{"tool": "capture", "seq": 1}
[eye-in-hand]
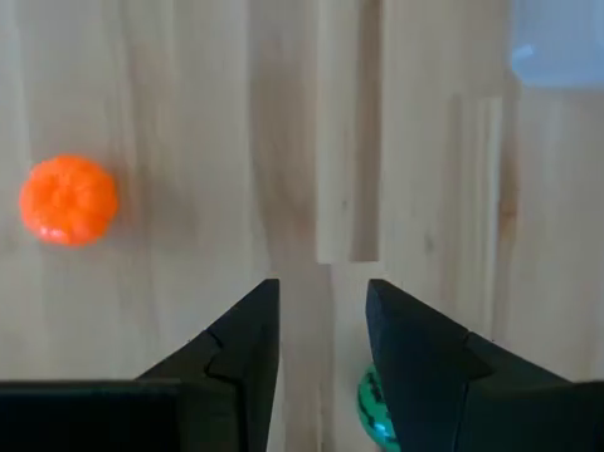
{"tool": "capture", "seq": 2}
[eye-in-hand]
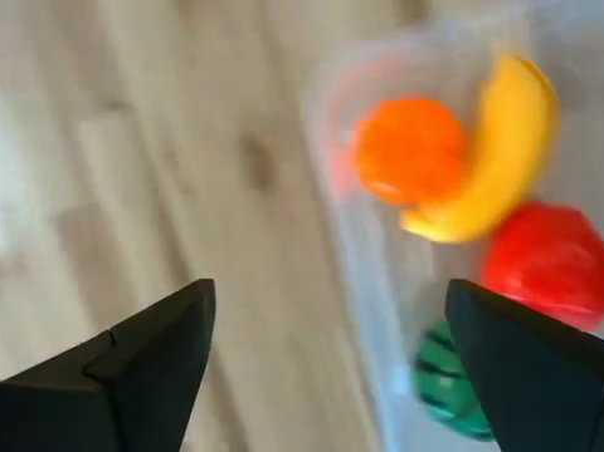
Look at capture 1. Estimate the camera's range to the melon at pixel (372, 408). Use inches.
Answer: 10.2 inches.
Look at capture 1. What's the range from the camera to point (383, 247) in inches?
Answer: 11.2 inches.
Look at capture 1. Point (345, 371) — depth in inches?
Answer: 11.5 inches.
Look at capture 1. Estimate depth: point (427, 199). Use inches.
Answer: 11.2 inches.
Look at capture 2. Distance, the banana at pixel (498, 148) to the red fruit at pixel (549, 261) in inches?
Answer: 2.1 inches.
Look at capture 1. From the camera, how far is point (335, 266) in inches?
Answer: 11.1 inches.
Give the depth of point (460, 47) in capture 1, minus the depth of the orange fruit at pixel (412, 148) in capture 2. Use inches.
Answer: 3.4 inches.
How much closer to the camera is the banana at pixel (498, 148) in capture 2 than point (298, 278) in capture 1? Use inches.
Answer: 3.9 inches.
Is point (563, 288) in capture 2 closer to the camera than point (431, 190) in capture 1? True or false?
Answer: True.
